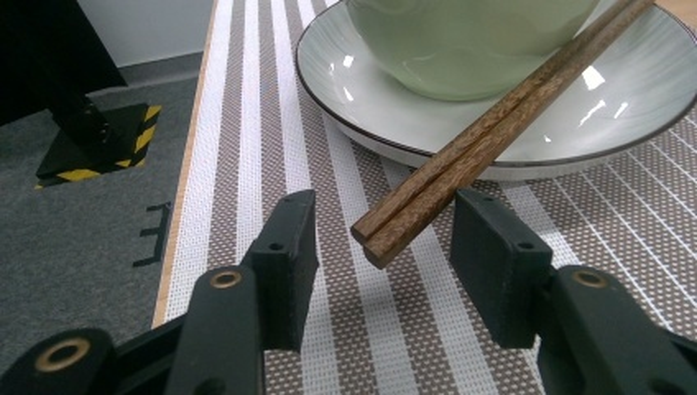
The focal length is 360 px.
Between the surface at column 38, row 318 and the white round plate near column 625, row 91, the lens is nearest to the white round plate near column 625, row 91.
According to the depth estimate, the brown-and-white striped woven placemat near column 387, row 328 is 11.8 cm from the camera.
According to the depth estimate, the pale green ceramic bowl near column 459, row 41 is 13.6 cm from the camera.
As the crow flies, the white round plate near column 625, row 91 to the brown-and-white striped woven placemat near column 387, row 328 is 15.7 cm.
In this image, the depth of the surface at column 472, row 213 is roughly 8.6 cm.
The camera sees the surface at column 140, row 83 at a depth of 148.3 cm.
